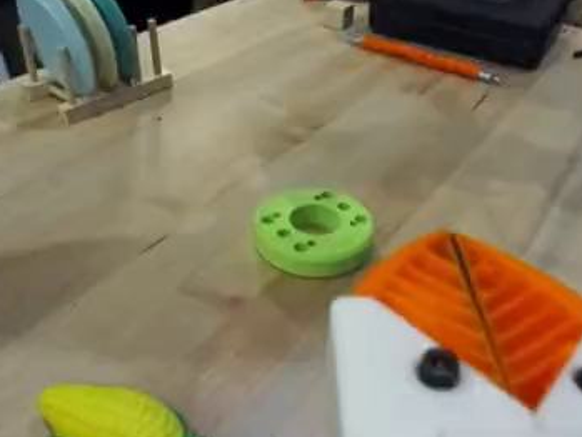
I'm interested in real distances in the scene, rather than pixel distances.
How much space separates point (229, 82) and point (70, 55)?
17.6 centimetres

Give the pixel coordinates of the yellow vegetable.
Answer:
(119,424)

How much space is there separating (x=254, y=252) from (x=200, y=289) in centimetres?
5.3

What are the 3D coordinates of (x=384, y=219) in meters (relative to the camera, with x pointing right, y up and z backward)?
(0.075, -0.001, -0.487)

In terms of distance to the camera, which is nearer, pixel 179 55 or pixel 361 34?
pixel 179 55

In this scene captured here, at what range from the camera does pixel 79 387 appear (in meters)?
0.319

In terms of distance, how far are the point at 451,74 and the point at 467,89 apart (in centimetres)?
4.3

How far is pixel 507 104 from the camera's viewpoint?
0.670 metres

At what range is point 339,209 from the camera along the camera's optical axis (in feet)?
1.516

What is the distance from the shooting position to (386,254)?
0.451 meters

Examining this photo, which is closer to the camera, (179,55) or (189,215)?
(189,215)

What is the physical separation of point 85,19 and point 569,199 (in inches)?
18.19

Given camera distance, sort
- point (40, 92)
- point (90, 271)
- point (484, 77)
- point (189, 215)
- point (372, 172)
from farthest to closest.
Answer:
point (484, 77) > point (40, 92) > point (372, 172) > point (189, 215) > point (90, 271)

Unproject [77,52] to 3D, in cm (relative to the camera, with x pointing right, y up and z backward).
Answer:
(-19.5, 15.1, -55.9)

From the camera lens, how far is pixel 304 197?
0.471m

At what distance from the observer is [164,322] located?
38.8 centimetres

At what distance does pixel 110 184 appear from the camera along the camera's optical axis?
510mm

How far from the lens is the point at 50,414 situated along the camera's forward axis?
309mm
